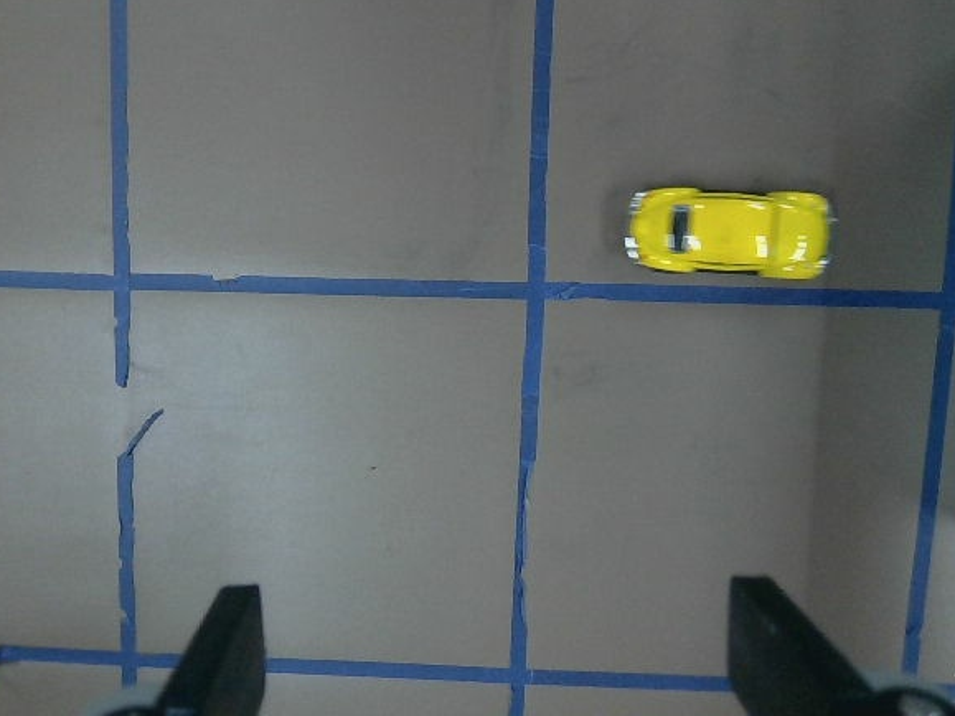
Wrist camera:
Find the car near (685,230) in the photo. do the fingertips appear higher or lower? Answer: lower
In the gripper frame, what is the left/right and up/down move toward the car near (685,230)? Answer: 0.126 meters to the right, 0.084 meters up
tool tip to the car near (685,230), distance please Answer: approximately 0.311 meters
